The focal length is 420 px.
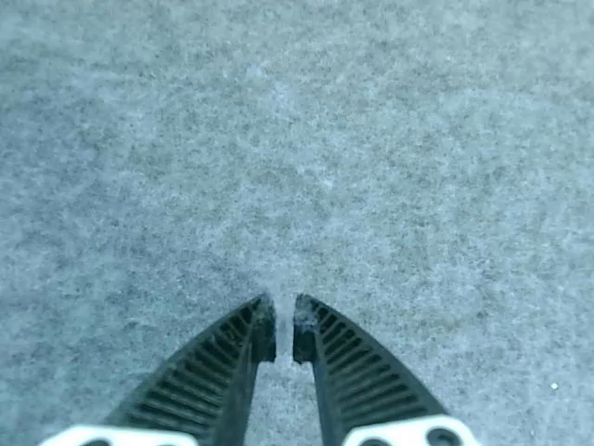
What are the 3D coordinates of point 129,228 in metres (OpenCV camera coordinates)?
(-0.066, 0.002, 0.155)

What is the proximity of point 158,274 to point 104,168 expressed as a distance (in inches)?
1.83

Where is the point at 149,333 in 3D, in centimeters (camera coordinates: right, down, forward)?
(-5.5, 3.8, 14.7)

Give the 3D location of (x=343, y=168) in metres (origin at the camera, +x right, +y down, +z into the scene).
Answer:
(0.014, -0.021, 0.164)

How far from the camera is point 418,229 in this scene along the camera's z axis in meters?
0.160

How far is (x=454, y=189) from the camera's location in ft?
0.538

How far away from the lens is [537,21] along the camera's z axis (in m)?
0.187

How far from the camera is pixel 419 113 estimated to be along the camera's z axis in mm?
171

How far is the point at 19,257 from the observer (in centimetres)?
15.1

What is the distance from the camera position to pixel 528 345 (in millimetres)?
153

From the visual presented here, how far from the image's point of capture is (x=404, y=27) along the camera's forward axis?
0.182 meters

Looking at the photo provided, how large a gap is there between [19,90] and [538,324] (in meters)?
0.219

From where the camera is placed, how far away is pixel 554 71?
0.181 meters

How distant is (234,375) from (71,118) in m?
0.129

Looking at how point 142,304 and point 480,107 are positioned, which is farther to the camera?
point 480,107

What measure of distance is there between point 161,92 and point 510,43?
0.150 meters

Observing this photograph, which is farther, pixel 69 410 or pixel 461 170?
pixel 461 170

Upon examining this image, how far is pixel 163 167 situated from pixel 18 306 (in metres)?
0.070

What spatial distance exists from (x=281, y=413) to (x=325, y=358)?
0.056m

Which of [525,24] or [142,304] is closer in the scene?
[142,304]

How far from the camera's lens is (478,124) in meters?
0.172
